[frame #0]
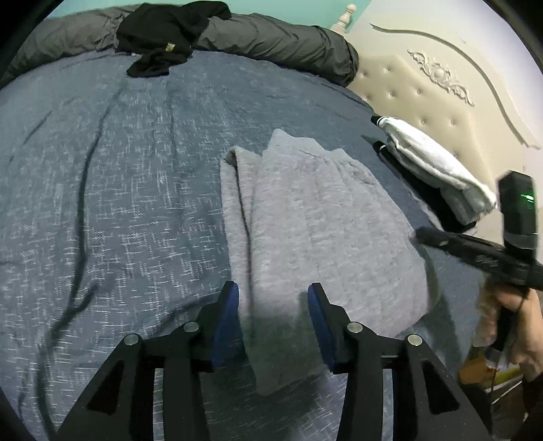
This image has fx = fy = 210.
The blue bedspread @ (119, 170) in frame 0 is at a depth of 170 millimeters.
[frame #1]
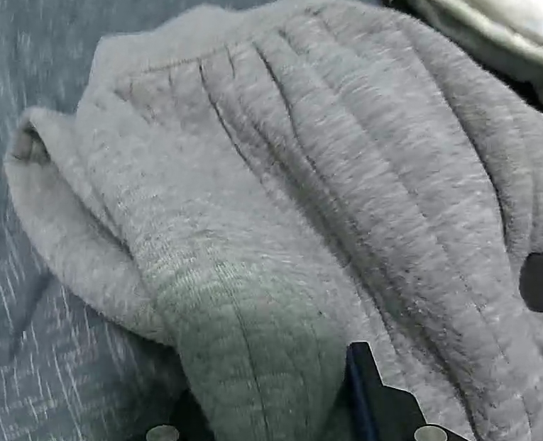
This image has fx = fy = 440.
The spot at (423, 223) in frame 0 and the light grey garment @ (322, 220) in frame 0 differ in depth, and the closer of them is the light grey garment @ (322, 220) in frame 0.
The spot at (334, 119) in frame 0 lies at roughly 518 millimeters from the camera.
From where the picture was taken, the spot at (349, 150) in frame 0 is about 424 millimeters away.
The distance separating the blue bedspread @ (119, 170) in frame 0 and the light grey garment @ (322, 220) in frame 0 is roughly 212 millimeters.
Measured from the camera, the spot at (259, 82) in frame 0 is 480 millimeters away.
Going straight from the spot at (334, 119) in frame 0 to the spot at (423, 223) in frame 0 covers 372 millimeters.
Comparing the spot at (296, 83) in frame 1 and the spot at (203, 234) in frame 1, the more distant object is the spot at (296, 83) in frame 1.
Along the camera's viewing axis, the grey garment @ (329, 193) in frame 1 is 128 millimeters out.
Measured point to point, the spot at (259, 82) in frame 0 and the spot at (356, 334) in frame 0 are 619 millimeters apart.
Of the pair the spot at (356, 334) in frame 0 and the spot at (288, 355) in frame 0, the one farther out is the spot at (288, 355) in frame 0.
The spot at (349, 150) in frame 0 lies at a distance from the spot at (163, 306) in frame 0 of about 456 millimeters.
